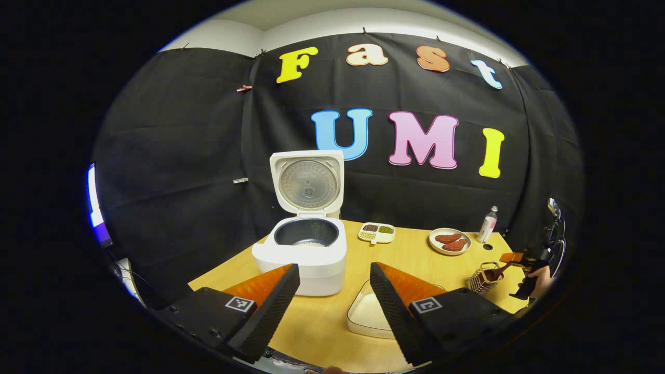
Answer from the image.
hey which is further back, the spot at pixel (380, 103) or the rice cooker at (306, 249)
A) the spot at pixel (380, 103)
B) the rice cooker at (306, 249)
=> A
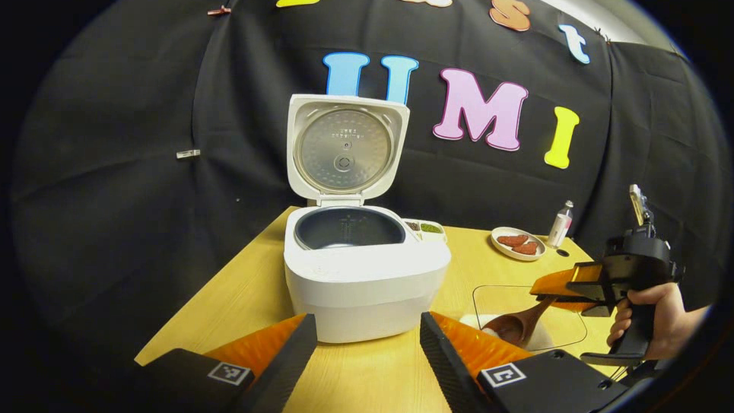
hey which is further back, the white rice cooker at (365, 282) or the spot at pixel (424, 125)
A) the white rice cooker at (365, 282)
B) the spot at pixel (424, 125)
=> B
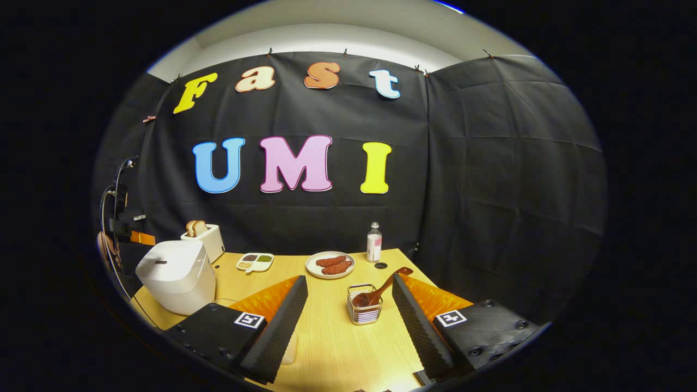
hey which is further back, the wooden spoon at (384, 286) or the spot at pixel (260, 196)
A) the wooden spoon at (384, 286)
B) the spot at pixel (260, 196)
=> B
